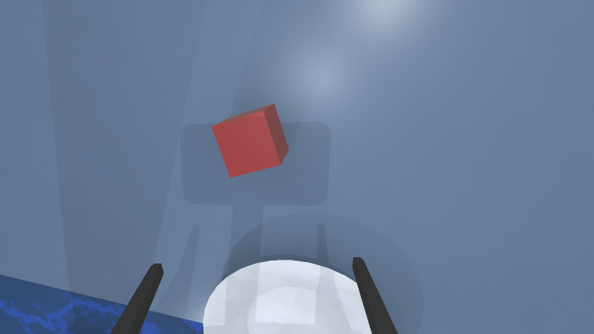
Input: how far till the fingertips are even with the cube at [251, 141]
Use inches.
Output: 2.6 in
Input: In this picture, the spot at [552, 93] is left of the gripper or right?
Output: Right
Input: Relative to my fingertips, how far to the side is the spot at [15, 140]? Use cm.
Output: 19.7 cm to the left
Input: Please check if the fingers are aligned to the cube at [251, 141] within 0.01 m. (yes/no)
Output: No
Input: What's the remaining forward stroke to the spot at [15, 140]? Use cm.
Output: 13.2 cm
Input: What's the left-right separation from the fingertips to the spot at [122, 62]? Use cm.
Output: 9.5 cm to the left
